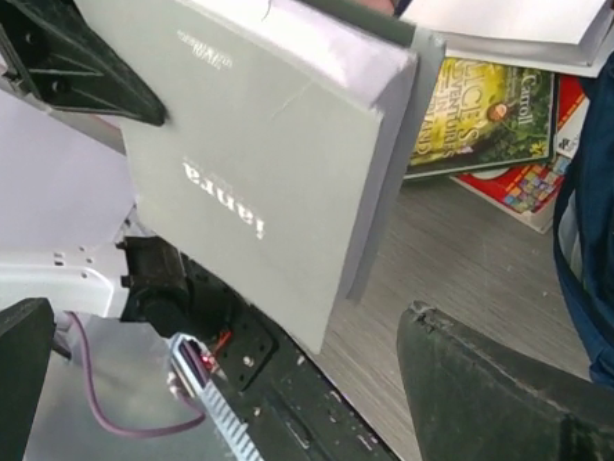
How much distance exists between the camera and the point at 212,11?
0.204 metres

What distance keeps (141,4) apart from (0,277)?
37.4 centimetres

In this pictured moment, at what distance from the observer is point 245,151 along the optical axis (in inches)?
9.91

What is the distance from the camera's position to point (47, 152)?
2.635 feet

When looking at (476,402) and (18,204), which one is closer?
(476,402)

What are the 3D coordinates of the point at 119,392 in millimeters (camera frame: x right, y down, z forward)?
(-255, 220, 786)

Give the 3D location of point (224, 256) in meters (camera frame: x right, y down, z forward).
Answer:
(-0.050, 0.016, 0.354)

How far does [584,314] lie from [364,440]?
219mm

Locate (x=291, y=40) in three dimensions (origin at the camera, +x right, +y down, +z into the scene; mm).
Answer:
(-6, -63, 199)

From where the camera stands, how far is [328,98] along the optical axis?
195 millimetres

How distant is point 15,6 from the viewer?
25.7 centimetres

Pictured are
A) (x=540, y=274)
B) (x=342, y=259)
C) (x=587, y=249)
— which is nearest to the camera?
(x=342, y=259)

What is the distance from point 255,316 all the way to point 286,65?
48.9 centimetres

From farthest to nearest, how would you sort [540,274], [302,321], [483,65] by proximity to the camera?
[483,65], [540,274], [302,321]

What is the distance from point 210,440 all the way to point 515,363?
0.594 m

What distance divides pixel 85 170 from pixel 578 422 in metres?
0.860

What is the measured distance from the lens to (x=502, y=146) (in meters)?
0.491

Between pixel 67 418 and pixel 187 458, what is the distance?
301 millimetres

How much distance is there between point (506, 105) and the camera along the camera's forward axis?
50.1 centimetres

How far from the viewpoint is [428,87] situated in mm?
211

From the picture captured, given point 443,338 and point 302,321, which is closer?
point 443,338

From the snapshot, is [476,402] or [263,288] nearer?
[476,402]

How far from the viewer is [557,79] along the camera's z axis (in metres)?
0.490
